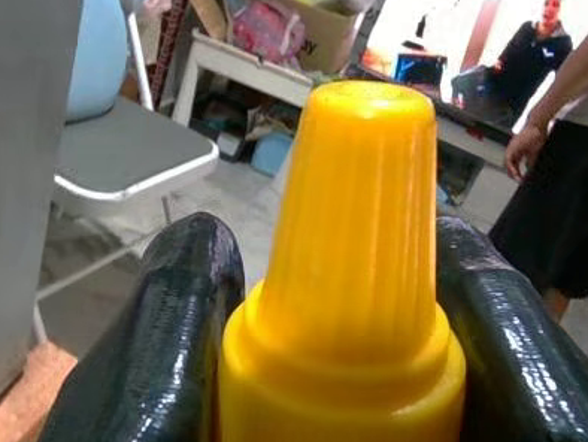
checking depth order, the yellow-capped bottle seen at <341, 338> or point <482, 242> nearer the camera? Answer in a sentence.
Out of the yellow-capped bottle seen at <341, 338> and point <482, 242>, closest to the camera is the yellow-capped bottle seen at <341, 338>.

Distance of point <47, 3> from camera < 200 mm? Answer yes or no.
No.

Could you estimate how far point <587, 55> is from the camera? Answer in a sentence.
Point <587, 55> appears at a camera distance of 1083 mm.

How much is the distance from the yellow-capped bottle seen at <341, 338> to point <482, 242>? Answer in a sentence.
Point <482, 242> lies at a distance from the yellow-capped bottle seen at <341, 338> of about 34 mm.

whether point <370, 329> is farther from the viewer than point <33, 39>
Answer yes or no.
No.

